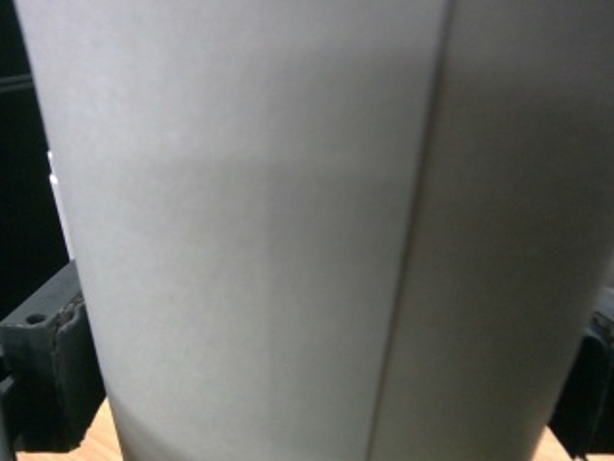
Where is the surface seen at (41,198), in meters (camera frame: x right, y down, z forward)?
(-0.865, -0.103, 1.276)

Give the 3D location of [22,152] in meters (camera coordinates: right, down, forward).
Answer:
(-0.875, -0.239, 1.196)

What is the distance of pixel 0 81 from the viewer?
1.087 metres

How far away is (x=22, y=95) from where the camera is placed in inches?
45.50

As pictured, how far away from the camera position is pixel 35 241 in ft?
4.227

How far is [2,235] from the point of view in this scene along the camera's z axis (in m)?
1.199

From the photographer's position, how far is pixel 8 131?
3.773 feet

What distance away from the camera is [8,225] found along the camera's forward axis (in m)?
1.207

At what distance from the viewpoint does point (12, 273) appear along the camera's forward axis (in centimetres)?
124.7

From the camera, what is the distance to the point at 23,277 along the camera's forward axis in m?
1.282

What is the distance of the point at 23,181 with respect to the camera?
1.219 m
